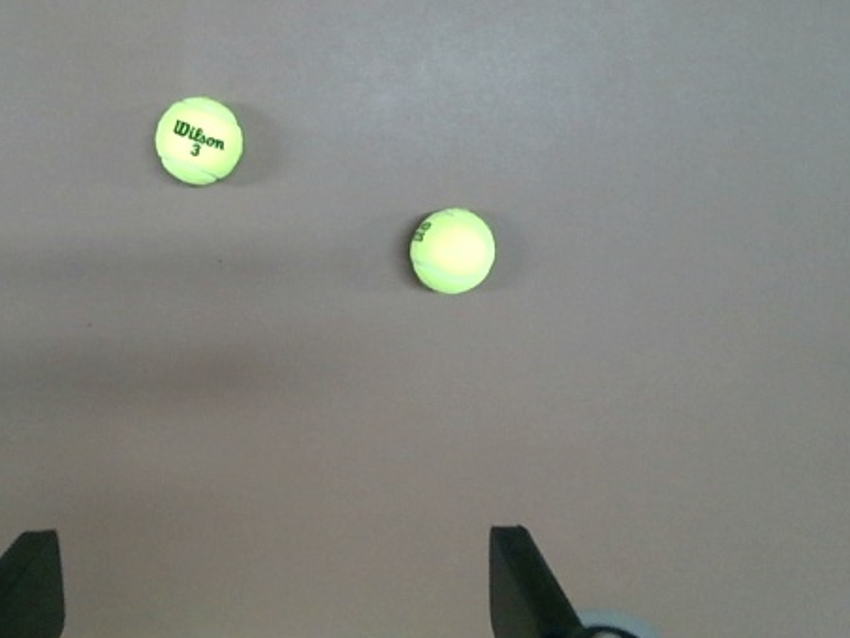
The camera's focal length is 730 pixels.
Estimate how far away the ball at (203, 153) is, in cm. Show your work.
Actual size ≈ 6.8 cm
Endpoints: (183, 100), (215, 182)
Size in the image = √((215 - 183)² + (182 - 100)²) = 88 px
Depth = focal length × actual size / size in the image = 730 × 6.8 / 88 = 56.4 cm
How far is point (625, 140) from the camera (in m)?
0.616
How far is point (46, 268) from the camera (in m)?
0.637
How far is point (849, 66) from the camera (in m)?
0.605
